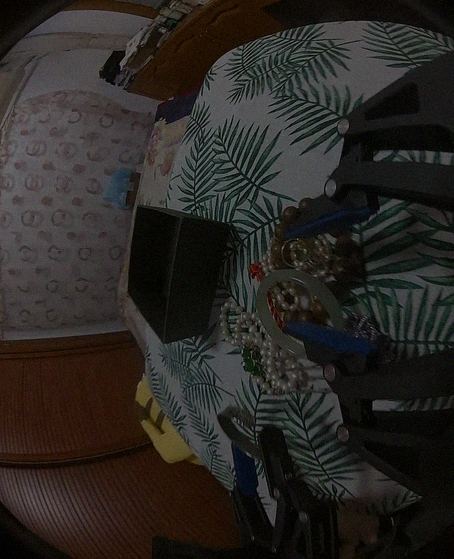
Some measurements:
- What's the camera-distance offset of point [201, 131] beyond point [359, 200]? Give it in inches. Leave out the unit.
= 6.9
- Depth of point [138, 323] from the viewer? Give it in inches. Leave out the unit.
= 42.7
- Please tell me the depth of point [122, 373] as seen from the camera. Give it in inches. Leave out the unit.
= 39.8
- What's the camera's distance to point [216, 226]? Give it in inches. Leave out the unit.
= 7.7
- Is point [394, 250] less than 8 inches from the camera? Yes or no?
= yes
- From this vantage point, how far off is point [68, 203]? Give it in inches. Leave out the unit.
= 54.9
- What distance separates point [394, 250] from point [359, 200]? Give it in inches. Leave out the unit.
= 2.8
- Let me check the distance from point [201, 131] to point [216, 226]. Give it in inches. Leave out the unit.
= 6.3
